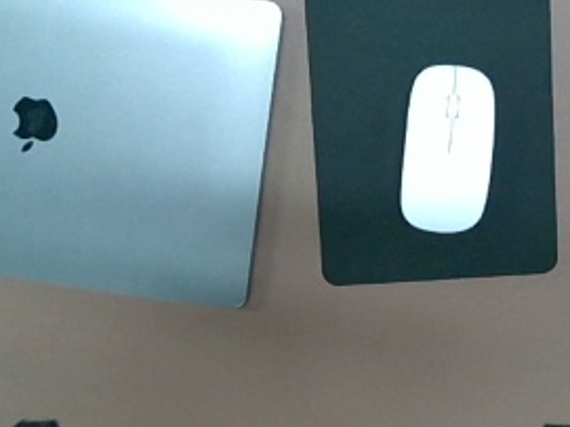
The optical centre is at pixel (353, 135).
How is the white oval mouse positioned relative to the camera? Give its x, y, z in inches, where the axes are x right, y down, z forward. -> [2.6, -0.8, 21.7]
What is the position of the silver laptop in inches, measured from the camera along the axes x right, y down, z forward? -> [-8.3, -0.3, 21.4]
